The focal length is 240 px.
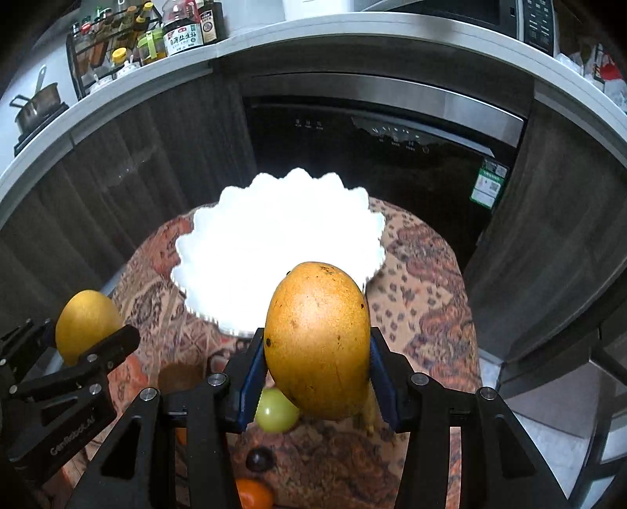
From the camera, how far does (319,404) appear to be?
0.292 feet

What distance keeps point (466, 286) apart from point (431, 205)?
0.221 m

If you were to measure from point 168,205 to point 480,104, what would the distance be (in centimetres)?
66.5

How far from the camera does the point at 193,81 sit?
0.375m

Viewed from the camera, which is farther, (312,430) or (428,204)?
(428,204)

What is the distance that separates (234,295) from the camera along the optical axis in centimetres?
31.1

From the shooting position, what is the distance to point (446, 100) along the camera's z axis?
0.253 metres

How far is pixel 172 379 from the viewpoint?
0.207 m

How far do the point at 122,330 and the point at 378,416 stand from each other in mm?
241

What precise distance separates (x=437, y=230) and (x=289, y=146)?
14.90 inches

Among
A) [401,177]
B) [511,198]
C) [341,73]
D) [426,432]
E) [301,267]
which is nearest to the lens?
[426,432]

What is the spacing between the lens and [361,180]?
476mm

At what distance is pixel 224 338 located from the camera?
0.928 feet

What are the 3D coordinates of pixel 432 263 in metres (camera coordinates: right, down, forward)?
(0.170, -0.009, 0.327)

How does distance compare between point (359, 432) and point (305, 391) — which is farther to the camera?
point (359, 432)

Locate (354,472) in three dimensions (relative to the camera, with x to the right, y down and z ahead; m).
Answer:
(0.038, 0.204, 0.177)

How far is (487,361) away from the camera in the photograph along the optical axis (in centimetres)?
63.5
